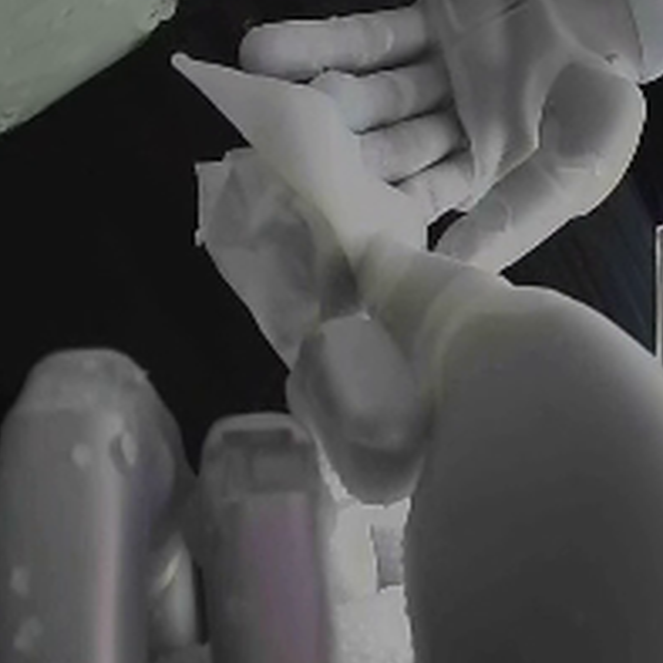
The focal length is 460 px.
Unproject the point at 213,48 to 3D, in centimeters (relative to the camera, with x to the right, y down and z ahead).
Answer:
(-24.3, -43.2, 82.6)

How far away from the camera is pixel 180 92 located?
75.1 centimetres

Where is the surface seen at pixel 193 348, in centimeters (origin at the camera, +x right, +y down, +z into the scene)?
(-20.4, 1.8, 66.9)

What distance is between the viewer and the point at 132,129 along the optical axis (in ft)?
2.243

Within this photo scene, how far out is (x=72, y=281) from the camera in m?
0.584

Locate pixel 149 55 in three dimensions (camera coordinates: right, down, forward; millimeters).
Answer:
(-329, -378, 729)

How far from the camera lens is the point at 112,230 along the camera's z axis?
63.4 centimetres

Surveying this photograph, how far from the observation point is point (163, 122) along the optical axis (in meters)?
0.720

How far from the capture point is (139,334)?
625 millimetres

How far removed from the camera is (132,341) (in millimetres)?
618

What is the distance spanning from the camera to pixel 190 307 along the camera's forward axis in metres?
0.682

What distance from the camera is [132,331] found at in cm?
61.9
